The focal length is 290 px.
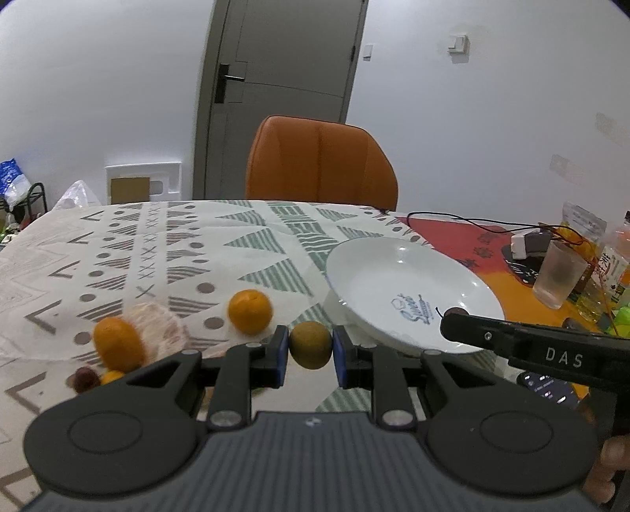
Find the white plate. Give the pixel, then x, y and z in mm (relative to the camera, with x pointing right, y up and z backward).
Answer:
(378, 276), at (80, -16, -352)

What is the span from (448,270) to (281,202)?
0.324m

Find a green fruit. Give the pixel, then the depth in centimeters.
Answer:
(310,345), 13.3 centimeters

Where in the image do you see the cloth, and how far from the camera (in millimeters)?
(158, 244), 340 millimeters

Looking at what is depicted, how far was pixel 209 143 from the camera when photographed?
1483 mm

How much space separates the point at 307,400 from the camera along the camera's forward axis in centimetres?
19.7

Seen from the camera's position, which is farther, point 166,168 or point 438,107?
point 166,168

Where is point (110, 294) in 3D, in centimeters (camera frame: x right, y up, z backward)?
(-19.9, -3.1, -23.8)

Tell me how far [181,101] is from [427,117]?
4.102ft

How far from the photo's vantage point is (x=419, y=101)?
3.589 feet

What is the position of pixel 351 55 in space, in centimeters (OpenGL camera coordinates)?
(23.5, 127.5, -146.8)

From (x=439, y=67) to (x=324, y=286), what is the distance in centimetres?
115.6

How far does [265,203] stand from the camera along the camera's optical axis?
1.728 feet

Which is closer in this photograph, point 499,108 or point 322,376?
point 322,376

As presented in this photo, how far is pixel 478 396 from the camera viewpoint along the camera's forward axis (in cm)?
6.2

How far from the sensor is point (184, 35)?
1100mm

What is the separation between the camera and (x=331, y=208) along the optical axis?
22.03 inches

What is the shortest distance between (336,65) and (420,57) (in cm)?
62.9

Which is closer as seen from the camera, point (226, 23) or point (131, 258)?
point (131, 258)

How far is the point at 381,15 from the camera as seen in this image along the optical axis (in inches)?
46.86
